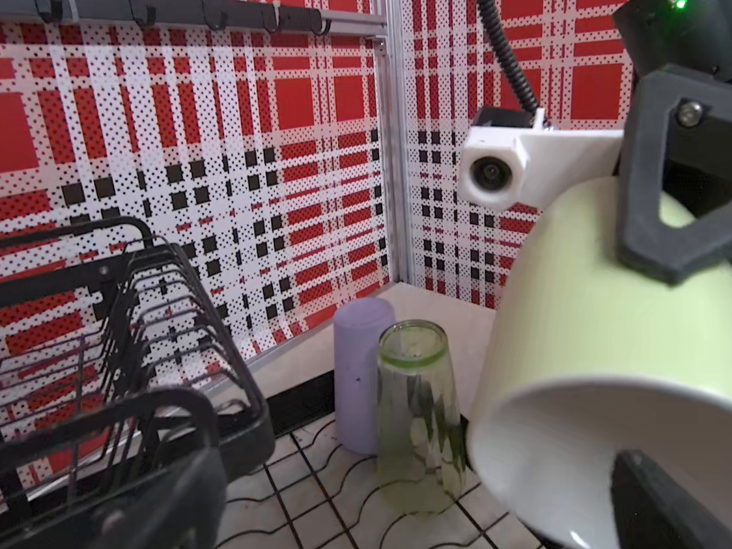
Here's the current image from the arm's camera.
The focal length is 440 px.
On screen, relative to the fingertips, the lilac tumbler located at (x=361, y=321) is higher.
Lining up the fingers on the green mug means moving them 4.6 cm right and 1.9 cm up.
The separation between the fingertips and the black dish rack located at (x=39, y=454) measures 11.2 cm.
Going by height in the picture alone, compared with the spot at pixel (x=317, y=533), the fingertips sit higher.
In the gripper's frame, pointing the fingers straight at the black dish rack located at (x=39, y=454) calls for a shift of 10.8 cm left and 2.3 cm down.
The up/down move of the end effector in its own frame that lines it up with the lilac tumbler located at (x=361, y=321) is 18.5 cm down.
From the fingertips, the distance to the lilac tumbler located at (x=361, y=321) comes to 34.3 cm.
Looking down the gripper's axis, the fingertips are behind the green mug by 1.2 cm.
